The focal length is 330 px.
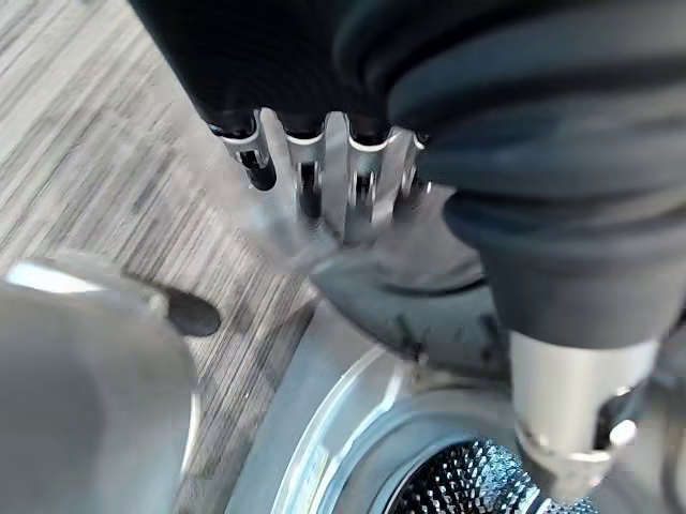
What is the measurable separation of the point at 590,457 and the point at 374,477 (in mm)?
335

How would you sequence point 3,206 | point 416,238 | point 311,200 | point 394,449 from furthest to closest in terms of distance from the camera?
point 3,206 > point 394,449 > point 416,238 > point 311,200

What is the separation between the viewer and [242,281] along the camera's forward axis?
24.01 inches

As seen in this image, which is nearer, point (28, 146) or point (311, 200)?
point (311, 200)

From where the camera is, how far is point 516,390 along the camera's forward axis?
0.308 feet

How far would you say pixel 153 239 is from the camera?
1.812 ft

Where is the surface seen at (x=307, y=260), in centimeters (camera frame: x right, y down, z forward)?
(-4.1, -1.5, 31.3)

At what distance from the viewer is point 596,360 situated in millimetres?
73

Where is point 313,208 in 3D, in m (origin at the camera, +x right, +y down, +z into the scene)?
(-0.020, -0.038, 0.184)

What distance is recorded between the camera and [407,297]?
0.949 feet

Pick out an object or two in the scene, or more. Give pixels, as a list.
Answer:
- steel drum [471,481]

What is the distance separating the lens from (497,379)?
0.275 meters

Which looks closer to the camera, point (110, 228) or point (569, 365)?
point (569, 365)

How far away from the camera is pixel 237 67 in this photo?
0.072 m

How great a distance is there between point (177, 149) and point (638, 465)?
69.2 cm

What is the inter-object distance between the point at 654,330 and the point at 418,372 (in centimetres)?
30.9

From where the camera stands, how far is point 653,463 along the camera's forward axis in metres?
0.180
